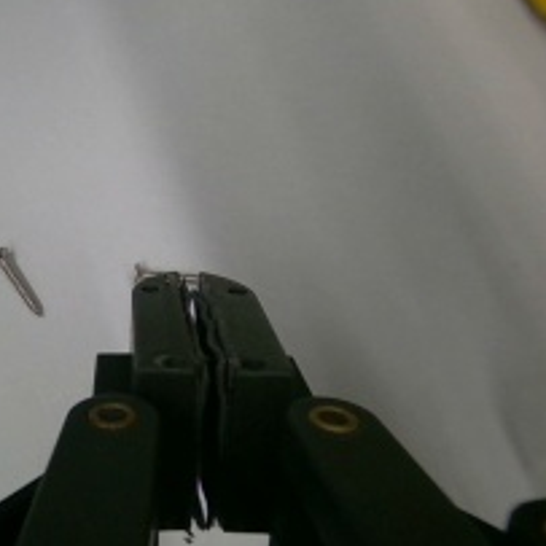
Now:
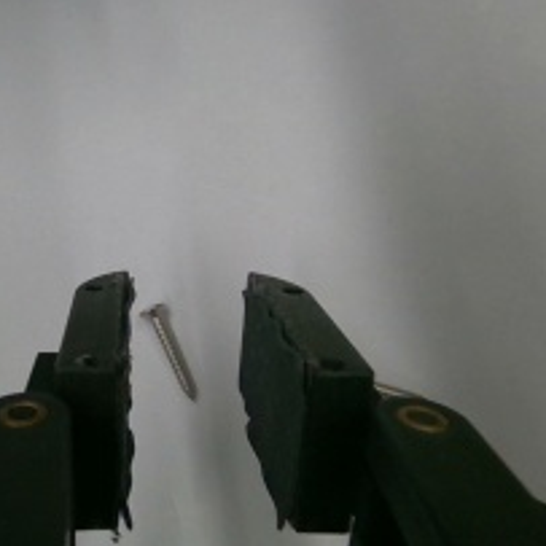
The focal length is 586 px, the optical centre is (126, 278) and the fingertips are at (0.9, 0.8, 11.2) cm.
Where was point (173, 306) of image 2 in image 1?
[17, 249]
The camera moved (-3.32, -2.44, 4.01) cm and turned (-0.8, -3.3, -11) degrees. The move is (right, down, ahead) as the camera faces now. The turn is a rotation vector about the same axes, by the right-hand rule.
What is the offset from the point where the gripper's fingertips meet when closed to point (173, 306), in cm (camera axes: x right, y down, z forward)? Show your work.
Same point in image 1: (17, 249)
Lens distortion: small
With the camera's turn undone = (17, 249) rotated by (0.8, 3.3, 11) degrees = (60, 224)
Parallax in x = 60 - 173 = -113 px
Pixels from centre = 60 - 126 = -66 px
Depth = (focal length * move right - pixels from centre * move ahead) / parallax = (586 * (-3.32) - (-66) * 4.01) / (-113) = (-1945.52 - (-264.66)) / (-113) = -1680.86 / (-113) = 14.9 cm
Right of the camera = (x - centre x) * depth / focal length = (173 - 126) * 14.9 / 586 = 1.2 cm
Down from the camera = (y - centre y) * depth / focal length = (306 - 278) * 14.9 / 586 = 0.7 cm
Offset = (right, down, depth) - fingertips = (1.2, 0.7, 14.9) - (0.9, 0.8, 11.2) = (0.3, -0.1, 3.7) cm
If I closed now, would that point be between the fingertips? no
